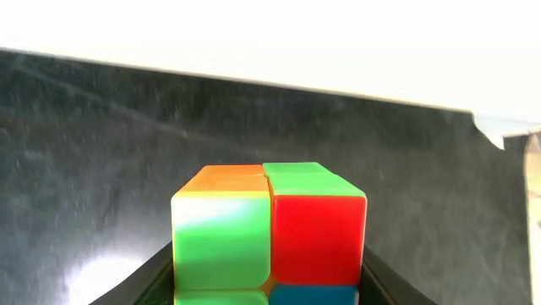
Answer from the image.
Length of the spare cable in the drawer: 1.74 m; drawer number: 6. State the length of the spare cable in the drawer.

1.74 m

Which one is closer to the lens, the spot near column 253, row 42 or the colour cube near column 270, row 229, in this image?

colour cube

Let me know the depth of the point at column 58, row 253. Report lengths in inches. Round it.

9

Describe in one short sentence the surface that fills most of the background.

It is a dark, slightly shiny surface with a bright reflection on it.

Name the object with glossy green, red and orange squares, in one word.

Cube

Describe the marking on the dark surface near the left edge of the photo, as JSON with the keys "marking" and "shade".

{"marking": "faint streak", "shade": "lighter grey"}

